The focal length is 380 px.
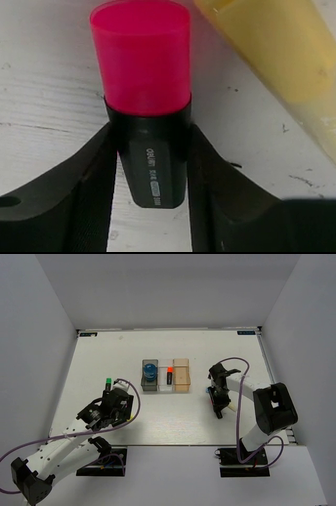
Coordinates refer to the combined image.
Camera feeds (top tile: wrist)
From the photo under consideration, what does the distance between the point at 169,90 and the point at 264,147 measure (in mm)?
60

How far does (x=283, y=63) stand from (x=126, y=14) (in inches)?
1.71

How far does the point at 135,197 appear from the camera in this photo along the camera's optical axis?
0.16 metres

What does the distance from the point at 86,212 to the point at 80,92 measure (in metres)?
0.05

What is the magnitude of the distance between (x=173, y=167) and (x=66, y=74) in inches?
1.98

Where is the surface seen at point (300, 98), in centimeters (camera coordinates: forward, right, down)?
(10.8, 3.8, -0.8)

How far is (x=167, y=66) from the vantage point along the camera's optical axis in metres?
0.10

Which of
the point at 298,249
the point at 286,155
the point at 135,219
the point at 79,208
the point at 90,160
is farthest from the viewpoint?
the point at 135,219

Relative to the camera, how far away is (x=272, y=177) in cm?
17.2

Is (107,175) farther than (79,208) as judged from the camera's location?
Yes

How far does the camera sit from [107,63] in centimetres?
10.6

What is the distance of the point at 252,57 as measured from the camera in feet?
0.33

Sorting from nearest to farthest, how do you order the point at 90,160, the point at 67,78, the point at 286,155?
the point at 90,160 < the point at 67,78 < the point at 286,155

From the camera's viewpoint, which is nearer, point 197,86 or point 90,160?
point 90,160

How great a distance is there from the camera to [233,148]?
0.509ft

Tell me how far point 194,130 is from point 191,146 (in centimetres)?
1.2

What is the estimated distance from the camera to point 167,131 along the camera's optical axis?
125 millimetres

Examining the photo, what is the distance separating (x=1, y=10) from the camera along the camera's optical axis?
0.10 meters

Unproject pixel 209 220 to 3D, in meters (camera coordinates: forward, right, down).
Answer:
(0.067, 0.007, 0.016)

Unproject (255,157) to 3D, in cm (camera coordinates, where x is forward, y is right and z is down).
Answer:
(16.1, 3.6, 1.3)

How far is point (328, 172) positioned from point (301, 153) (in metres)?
0.02

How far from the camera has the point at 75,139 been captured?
0.15m

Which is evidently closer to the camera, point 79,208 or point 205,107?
point 79,208
